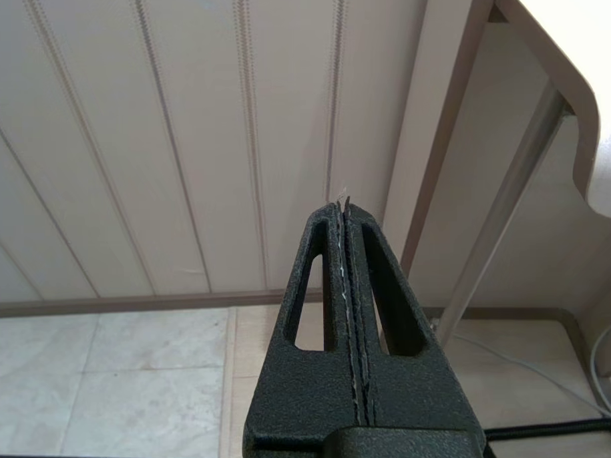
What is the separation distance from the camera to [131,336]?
3.094 feet

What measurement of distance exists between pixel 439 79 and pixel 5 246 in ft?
2.731

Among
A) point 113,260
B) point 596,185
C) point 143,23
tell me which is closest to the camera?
point 596,185

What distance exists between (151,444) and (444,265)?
2.148 ft

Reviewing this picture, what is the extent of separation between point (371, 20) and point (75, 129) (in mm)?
454

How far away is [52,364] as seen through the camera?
908 millimetres

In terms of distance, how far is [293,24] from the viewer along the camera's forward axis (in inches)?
21.93

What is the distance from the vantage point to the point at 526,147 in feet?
1.105

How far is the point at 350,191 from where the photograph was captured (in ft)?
2.553

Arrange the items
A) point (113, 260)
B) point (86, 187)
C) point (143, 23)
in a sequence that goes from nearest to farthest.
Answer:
point (143, 23), point (86, 187), point (113, 260)

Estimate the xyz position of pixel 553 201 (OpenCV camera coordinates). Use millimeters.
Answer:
(415, -46, 736)

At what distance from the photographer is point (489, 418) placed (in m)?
0.853

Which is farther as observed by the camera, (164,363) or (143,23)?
(164,363)

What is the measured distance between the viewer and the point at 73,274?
0.904 m

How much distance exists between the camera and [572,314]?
3.224ft

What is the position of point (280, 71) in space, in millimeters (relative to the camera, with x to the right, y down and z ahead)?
(-36, -216, 603)

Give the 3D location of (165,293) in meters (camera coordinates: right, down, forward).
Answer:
(-0.315, 0.145, 0.970)

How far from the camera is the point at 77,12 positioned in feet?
1.736

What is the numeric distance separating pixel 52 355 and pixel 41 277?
0.171m

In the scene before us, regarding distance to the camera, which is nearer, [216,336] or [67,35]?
[67,35]

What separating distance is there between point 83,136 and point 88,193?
0.394 ft

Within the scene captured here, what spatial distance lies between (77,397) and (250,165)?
23.25 inches

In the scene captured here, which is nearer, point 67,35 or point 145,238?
point 67,35
